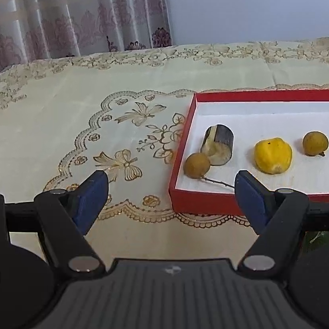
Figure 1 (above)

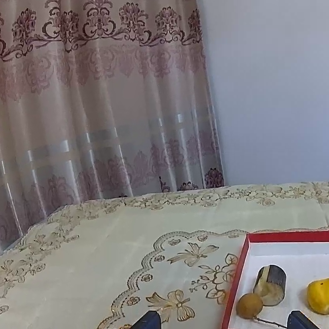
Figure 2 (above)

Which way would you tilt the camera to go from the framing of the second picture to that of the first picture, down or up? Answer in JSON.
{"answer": "down"}

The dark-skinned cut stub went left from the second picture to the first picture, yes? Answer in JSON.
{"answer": "yes"}

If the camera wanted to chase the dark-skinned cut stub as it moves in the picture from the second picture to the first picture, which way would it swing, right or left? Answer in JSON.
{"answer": "left"}

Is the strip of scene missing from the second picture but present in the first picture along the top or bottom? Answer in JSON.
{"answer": "bottom"}

